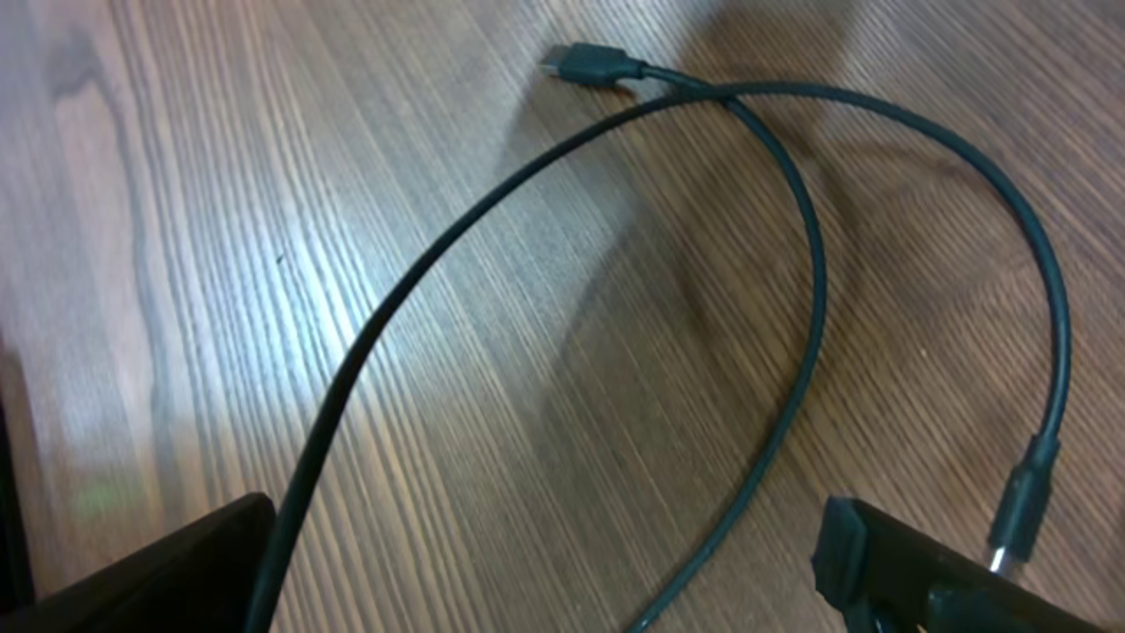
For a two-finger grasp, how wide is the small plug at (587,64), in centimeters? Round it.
2 centimeters

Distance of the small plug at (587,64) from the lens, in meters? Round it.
0.22 meters

